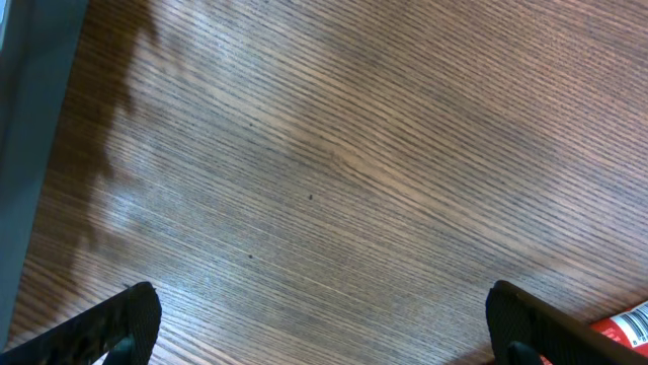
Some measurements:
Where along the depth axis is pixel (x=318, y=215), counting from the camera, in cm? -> ~16.5 cm.
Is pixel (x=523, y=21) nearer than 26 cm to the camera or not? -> Yes.
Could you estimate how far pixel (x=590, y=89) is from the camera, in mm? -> ~144 mm.
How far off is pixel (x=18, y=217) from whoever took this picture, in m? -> ~0.166 m.
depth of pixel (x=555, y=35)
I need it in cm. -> ~14.1 cm.
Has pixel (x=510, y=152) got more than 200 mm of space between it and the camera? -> No.
